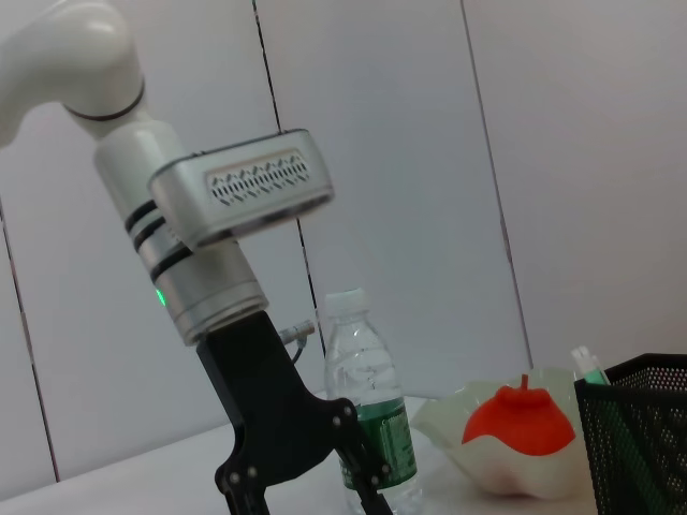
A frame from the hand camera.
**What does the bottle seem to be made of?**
Clear plastic

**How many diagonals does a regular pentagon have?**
A regular pentagon has five diagonals.

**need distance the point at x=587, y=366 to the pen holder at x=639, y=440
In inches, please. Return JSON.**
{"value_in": 1.9}

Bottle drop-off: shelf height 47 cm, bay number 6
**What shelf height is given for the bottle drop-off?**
The shelf height given is 47 cm.

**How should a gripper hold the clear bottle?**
Gently, without crushing it

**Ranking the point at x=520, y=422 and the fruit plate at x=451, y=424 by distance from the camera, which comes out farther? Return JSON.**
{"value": "fruit plate"}

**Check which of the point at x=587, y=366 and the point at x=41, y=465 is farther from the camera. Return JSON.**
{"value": "point at x=41, y=465"}

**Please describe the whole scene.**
A white robot arm with a black gripper reaches down over a white surface, close to a clear bottle with a green label. To the right are a pale, wavy-edged bowl with a red item showing and a black mesh container. Plain, light-coloured panels with dark seams fill the background.

